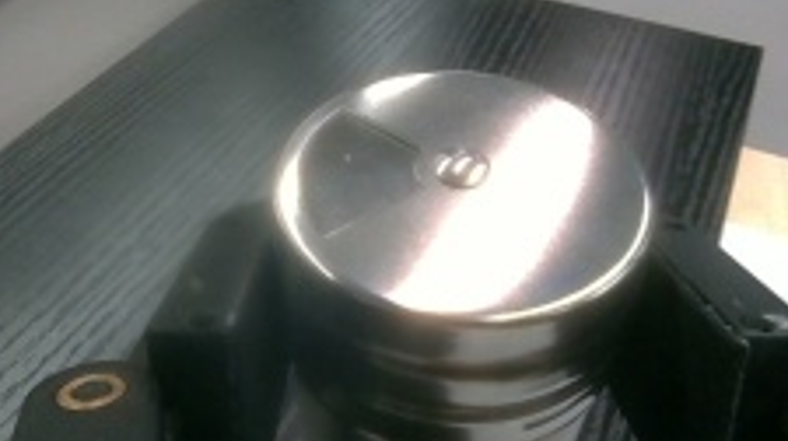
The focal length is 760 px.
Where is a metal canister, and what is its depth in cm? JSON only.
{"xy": [464, 201], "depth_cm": 6.9}
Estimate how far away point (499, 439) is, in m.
0.072
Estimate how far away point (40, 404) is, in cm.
6.7
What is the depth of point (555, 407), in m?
0.071
